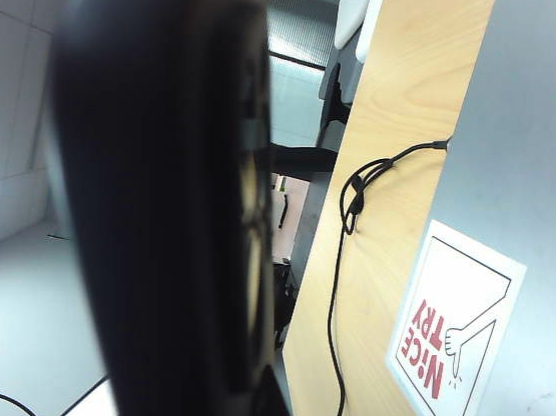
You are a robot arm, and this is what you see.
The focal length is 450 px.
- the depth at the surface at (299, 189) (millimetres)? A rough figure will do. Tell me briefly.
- It's roughly 5201 millimeters from the lens.
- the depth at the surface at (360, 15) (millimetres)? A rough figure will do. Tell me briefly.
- It's roughly 2915 millimeters from the lens.
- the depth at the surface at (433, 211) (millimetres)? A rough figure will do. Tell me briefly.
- It's roughly 264 millimeters from the lens.
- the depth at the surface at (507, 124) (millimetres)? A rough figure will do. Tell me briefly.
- It's roughly 212 millimeters from the lens.
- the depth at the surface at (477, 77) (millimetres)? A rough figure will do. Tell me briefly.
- It's roughly 251 millimeters from the lens.
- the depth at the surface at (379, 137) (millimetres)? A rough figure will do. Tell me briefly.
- It's roughly 475 millimeters from the lens.
